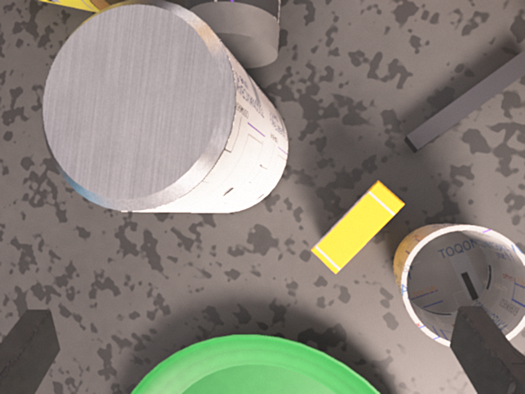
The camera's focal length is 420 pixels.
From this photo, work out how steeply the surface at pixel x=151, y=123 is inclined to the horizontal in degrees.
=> 0
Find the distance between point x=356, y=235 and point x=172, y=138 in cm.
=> 8.9
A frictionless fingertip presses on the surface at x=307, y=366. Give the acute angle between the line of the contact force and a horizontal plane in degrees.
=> 65
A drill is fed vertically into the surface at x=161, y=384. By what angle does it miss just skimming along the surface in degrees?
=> 58
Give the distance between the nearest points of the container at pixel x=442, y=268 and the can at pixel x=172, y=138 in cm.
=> 7.3
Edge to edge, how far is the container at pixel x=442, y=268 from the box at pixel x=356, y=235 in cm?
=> 1.4
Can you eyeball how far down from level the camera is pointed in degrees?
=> 77
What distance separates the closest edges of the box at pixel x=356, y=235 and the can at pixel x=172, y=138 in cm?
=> 4.0
